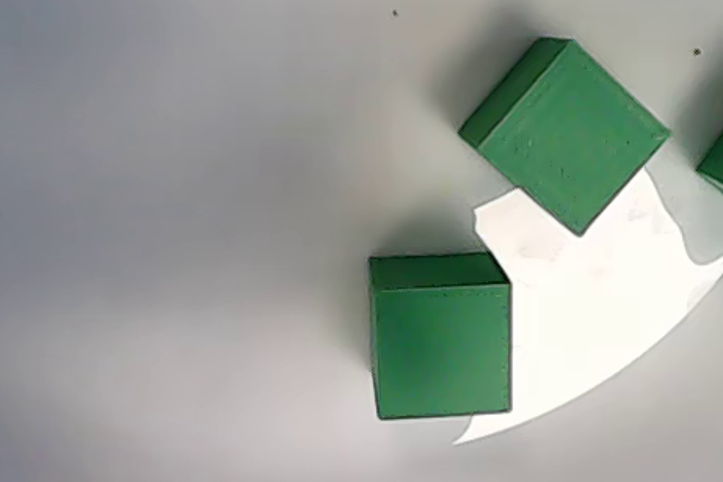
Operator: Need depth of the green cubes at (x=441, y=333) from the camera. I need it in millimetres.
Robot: 132 mm
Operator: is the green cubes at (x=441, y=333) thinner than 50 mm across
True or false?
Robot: True
